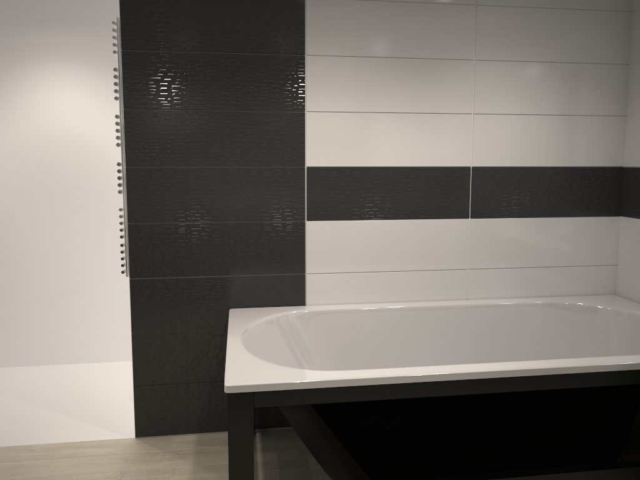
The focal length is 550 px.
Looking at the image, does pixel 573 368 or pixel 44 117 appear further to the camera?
pixel 44 117

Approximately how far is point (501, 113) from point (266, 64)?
127 cm

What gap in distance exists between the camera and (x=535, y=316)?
302 centimetres

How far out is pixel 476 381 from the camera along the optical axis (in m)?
2.03

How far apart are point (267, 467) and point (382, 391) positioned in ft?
3.14

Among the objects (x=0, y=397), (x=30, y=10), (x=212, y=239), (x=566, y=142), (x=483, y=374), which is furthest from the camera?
(x=30, y=10)

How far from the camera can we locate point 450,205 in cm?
298

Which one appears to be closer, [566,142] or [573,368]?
[573,368]

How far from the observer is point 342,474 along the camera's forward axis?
222cm

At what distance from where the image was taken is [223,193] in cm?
281

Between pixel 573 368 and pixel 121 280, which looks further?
pixel 121 280

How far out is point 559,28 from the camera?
297cm

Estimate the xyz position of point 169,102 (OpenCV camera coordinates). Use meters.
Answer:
(-0.74, -0.58, 2.72)

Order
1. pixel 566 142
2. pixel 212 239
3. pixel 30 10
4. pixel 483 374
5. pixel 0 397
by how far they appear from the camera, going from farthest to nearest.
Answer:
pixel 30 10
pixel 0 397
pixel 566 142
pixel 212 239
pixel 483 374

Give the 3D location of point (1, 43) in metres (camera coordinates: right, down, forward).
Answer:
(-2.11, -1.18, 3.67)

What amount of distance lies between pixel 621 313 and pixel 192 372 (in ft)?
7.34

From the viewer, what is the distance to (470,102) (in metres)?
2.94

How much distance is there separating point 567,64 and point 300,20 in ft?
4.81

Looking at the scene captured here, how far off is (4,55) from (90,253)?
4.67 ft

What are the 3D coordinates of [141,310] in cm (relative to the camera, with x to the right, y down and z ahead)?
(-90, 45, 281)

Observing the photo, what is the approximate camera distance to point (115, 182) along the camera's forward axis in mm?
3864

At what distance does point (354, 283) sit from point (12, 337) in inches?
101

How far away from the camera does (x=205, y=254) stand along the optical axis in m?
2.82
